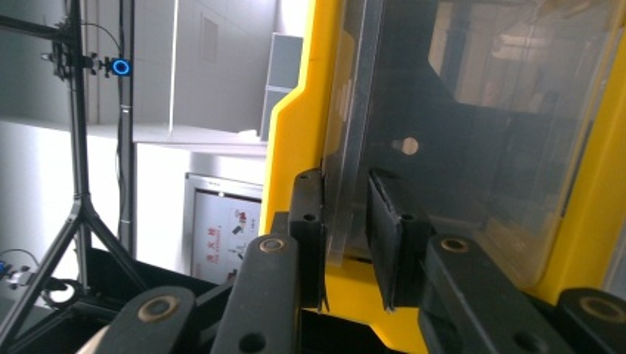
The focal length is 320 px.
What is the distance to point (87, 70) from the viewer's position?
1.214 metres

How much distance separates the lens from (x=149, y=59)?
187.5 centimetres

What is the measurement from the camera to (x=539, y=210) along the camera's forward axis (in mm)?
93

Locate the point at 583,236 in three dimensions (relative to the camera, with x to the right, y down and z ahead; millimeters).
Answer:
(84, 19, 99)

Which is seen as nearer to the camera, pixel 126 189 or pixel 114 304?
pixel 114 304

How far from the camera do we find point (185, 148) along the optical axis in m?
1.468

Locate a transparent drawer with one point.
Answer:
(473, 133)

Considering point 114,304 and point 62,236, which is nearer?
point 62,236

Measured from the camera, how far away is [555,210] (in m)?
0.091

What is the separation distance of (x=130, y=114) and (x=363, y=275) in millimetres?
1593

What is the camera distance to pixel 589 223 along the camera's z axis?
9.8 centimetres

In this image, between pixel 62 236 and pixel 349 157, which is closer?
pixel 349 157

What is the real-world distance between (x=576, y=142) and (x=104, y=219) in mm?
1804

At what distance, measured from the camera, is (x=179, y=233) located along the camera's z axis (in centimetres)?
149.9

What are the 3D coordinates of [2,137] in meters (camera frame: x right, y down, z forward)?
(-1.551, -0.195, 1.585)

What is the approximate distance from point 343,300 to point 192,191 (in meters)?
1.460

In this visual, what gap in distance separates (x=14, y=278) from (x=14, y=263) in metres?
0.082

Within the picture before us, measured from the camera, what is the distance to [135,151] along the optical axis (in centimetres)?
147.4
